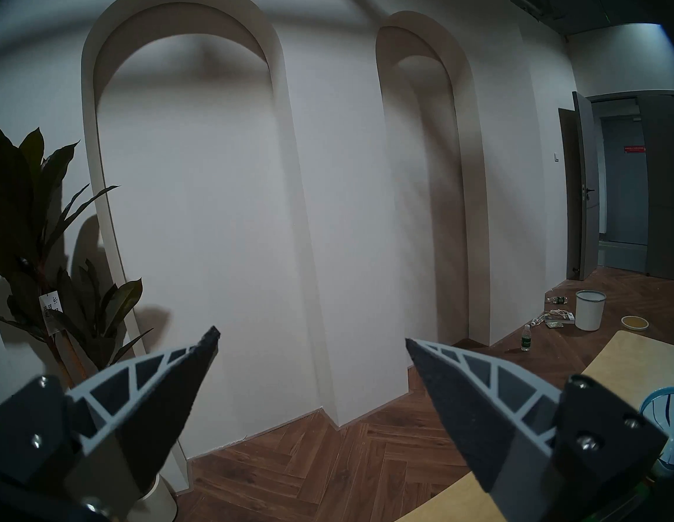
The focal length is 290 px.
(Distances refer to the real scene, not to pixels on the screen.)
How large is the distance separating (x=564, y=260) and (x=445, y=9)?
291.4 centimetres

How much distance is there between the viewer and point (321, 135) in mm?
1252

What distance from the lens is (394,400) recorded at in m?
1.655

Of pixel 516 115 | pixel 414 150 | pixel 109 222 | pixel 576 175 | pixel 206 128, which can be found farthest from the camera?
pixel 576 175

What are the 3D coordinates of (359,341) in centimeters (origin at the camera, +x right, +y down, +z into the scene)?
(11.9, 42.0, 147.5)

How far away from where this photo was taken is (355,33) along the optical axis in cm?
127.3

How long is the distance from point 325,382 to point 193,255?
37.20 inches

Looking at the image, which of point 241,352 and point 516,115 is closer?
point 241,352

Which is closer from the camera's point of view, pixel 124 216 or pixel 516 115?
pixel 124 216

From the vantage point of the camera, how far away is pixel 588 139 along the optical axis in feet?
8.971

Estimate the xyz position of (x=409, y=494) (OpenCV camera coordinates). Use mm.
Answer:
(312, 970, 1058)

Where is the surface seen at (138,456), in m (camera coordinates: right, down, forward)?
(-0.051, 0.050, 0.060)

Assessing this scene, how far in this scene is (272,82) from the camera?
1.272 metres

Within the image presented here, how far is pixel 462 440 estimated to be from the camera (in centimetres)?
8.1

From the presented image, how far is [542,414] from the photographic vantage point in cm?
6.4

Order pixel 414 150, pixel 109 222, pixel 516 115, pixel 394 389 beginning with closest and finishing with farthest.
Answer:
pixel 109 222 < pixel 394 389 < pixel 414 150 < pixel 516 115

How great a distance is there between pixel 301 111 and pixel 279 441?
1.633 m

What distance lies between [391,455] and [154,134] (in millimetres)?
1810

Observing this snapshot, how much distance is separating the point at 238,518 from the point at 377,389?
3.056 ft

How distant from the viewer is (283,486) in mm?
1144

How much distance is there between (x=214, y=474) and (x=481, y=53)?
2.963 metres

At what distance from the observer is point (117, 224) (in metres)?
1.065

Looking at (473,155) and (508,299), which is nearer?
(473,155)
